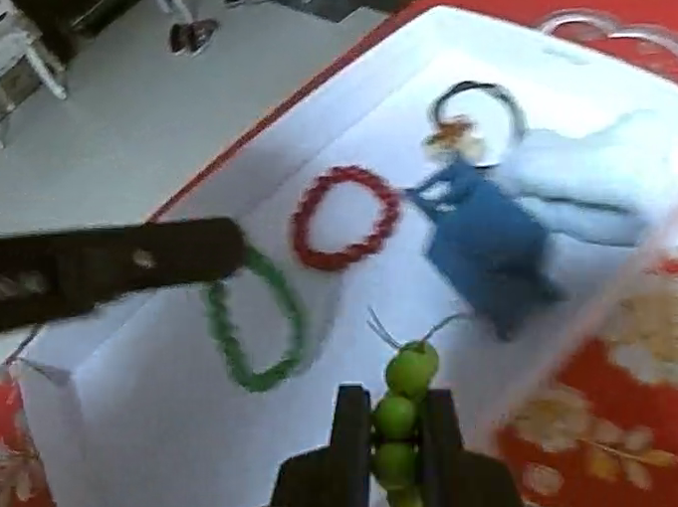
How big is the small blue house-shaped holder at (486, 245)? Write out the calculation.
True size: about 7.2 cm
Opposite edges: (428, 178), (543, 307)
Size in pixels = sqrt((543 - 428)^2 + (307 - 178)^2) = 173 px
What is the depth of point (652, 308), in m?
0.23
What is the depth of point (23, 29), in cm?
237.8
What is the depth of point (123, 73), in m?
2.48
